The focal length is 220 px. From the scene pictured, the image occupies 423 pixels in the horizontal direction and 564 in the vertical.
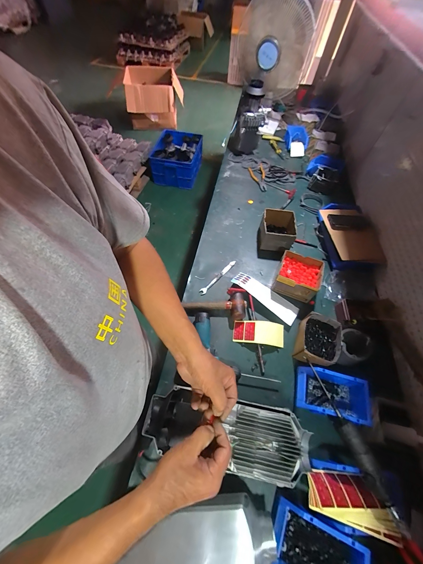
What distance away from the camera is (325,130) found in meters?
1.306

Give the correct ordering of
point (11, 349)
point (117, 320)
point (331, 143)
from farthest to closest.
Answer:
point (331, 143) > point (117, 320) > point (11, 349)

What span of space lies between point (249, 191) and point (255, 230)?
28.6cm

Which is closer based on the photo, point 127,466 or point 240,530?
point 240,530

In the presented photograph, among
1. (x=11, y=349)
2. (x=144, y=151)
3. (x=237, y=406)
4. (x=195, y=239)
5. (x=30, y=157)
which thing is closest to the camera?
(x=11, y=349)

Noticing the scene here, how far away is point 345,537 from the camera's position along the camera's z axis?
0.465 metres

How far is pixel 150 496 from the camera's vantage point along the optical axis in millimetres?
277

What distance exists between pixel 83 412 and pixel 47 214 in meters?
0.188

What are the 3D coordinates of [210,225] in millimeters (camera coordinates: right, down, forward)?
(-3, -258, 998)

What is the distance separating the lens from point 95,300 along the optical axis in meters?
0.215

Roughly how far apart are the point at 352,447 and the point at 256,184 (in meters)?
1.147

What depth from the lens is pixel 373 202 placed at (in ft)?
4.100

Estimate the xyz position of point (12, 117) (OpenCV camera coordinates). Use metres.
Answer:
(-0.137, -0.114, 0.150)

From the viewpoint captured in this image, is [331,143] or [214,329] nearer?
[214,329]

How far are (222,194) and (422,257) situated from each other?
869 millimetres

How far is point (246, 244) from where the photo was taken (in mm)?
969

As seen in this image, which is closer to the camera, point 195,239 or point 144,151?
point 195,239

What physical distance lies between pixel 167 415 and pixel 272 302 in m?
0.505

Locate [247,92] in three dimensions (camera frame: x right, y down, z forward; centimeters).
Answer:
(18.1, -95.4, 109.4)

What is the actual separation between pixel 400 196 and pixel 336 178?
368mm

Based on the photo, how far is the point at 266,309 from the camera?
0.782 meters

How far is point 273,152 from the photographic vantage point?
134.5 centimetres

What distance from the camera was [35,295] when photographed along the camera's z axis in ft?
0.523
